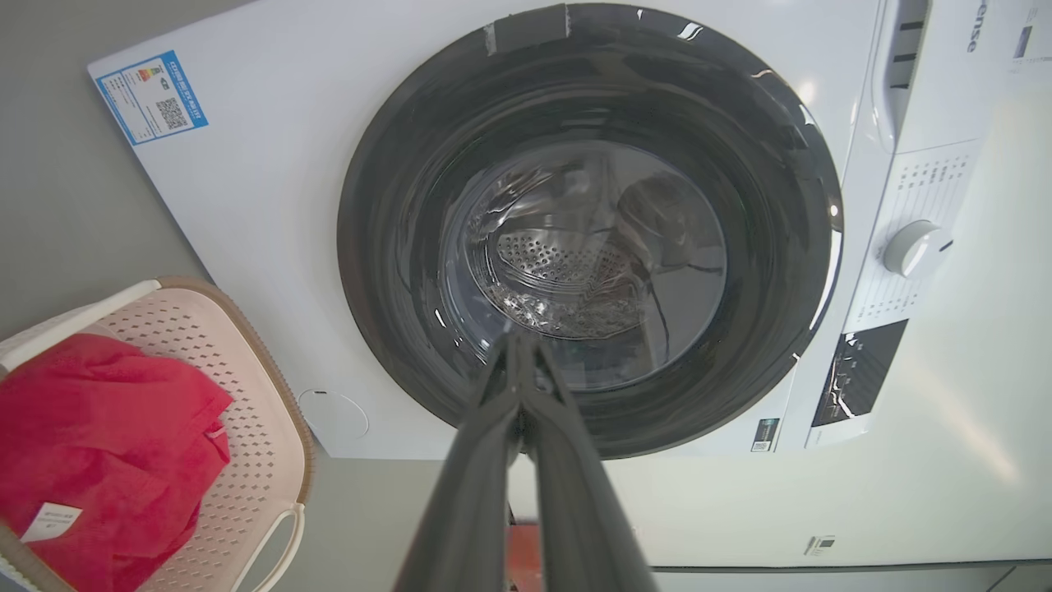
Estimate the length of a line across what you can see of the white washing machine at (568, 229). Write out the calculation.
Physical span ≈ 92.2 cm
Endpoints: (182, 229), (951, 229)
Apparent span = 951 − 182 = 769 px
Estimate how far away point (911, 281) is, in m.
0.473
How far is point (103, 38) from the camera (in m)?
0.409
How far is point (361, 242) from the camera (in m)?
0.467
